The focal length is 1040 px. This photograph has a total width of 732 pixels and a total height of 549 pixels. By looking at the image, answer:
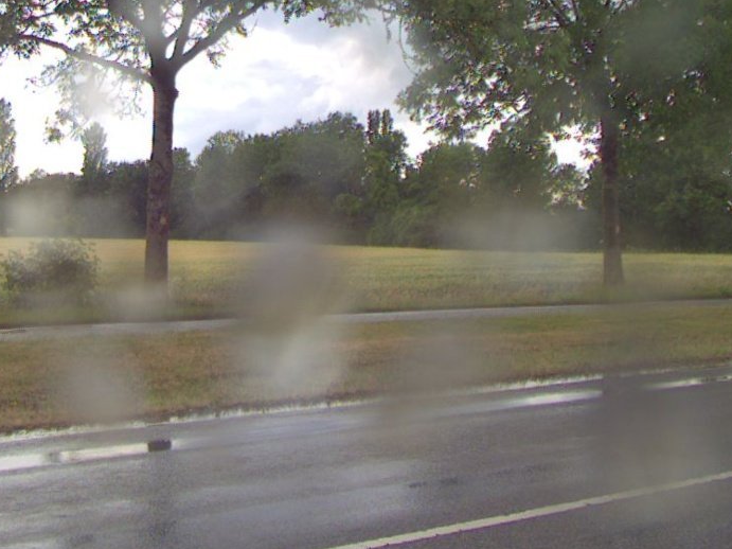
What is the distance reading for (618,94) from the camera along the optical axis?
96.6ft

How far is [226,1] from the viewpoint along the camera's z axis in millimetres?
15074

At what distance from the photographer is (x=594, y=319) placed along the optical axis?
1741 cm

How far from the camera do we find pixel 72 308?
16999 millimetres

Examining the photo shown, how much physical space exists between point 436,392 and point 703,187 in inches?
3130

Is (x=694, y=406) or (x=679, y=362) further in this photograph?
(x=679, y=362)

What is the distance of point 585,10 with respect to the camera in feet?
75.1

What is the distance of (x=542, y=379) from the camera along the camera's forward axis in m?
10.6

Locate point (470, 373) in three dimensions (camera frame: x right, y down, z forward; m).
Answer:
(0.96, 0.93, 10.84)

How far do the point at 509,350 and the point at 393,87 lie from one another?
51.8 feet

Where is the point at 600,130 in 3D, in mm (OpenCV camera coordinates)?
(5775, -3566, 28433)

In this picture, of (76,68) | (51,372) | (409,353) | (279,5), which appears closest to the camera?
(51,372)

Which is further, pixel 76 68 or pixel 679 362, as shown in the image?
pixel 76 68

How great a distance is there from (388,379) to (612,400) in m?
1.98

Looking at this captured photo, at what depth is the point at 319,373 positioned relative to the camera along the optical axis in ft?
35.2

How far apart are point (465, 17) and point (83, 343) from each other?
7624mm

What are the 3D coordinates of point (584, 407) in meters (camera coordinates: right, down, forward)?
(1.67, 1.00, 9.05)

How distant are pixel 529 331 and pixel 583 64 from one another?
31.2ft

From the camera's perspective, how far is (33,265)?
723 inches

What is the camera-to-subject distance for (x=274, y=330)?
14323 millimetres

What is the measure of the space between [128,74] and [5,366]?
1321 centimetres

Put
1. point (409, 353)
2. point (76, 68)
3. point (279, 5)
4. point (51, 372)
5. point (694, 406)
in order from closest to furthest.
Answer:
point (694, 406)
point (51, 372)
point (409, 353)
point (76, 68)
point (279, 5)

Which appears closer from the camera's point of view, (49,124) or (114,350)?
(114,350)
